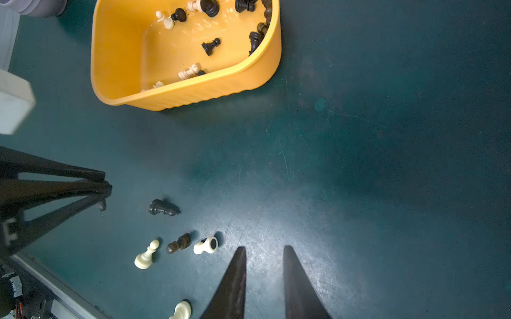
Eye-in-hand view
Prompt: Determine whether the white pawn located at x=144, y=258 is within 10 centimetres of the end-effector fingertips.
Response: no

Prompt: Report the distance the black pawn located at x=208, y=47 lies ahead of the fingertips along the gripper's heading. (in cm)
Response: 21.6 centimetres

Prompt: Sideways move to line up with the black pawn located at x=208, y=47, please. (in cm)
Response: left: 7.1 centimetres

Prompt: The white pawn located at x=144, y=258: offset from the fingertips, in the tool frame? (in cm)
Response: left: 15.8 centimetres, down: 13.8 centimetres, forward: 9.7 centimetres

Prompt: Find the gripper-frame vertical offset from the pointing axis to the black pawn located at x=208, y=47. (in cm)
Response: up: 10.3 centimetres

